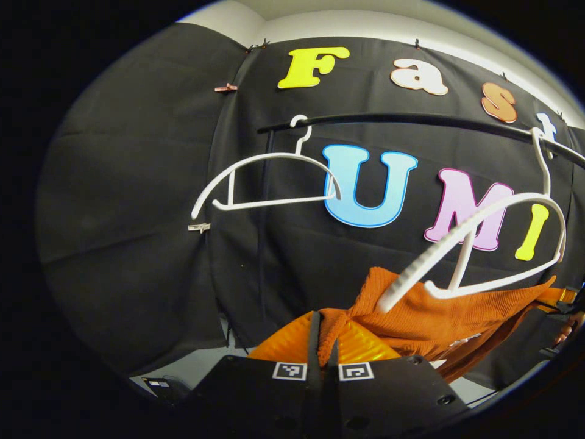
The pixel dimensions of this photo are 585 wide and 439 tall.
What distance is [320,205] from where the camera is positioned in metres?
0.702

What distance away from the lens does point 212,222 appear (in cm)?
86.5

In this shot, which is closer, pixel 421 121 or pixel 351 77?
pixel 421 121

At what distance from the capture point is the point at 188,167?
71.1cm

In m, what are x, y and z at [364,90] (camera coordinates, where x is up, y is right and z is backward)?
(0.556, 0.242, -0.543)

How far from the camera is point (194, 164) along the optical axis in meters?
0.728

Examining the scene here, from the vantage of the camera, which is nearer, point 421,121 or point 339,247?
point 421,121

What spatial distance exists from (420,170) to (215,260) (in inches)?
39.13

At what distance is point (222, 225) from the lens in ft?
2.873

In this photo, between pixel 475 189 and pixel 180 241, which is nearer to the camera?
pixel 475 189

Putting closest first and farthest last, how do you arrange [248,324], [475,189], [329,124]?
1. [329,124]
2. [475,189]
3. [248,324]

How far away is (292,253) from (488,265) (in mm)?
800

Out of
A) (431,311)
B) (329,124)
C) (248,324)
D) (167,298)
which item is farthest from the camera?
(248,324)

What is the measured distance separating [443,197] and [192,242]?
1042 millimetres

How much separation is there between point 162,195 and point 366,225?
2.604ft

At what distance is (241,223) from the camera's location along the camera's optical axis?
854 millimetres

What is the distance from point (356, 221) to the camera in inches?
26.22

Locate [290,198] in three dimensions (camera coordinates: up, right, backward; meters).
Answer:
(0.091, -0.007, -0.739)

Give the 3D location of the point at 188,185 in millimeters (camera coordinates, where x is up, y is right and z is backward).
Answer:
(161, -447, -736)

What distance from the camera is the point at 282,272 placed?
0.848 metres

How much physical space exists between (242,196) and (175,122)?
48.3cm

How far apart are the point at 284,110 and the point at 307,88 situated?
0.454 ft

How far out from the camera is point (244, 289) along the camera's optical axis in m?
0.952
